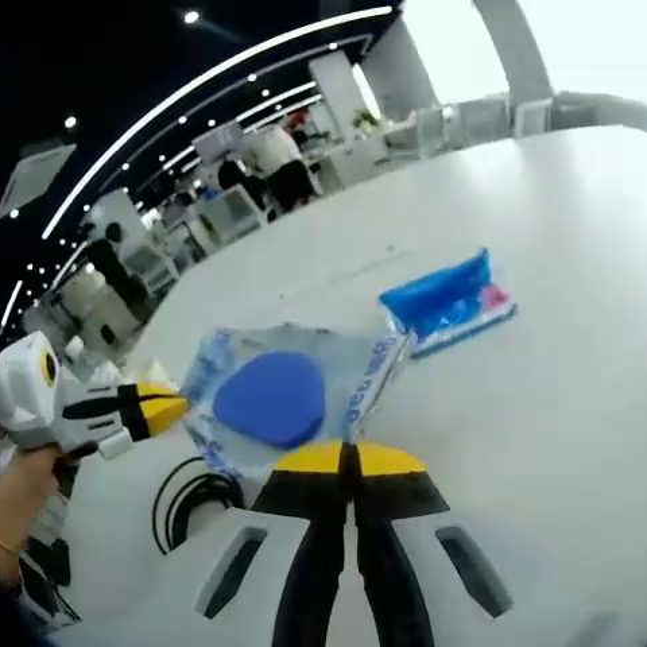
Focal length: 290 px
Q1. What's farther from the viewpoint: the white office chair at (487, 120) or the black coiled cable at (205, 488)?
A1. the white office chair

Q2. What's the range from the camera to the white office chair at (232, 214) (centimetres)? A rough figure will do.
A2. 215 cm

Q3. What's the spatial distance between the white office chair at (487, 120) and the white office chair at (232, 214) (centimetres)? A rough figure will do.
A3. 219 cm

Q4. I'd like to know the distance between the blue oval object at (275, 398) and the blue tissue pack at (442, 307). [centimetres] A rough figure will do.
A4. 19 cm

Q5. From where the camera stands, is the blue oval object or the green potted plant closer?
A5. the blue oval object

